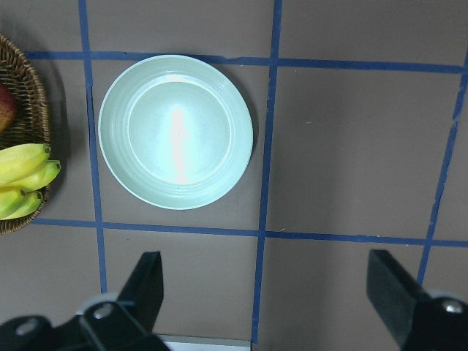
[INFO] the pale green plate z-depth: 45 centimetres.
[INFO] the pale green plate - width: 20 centimetres.
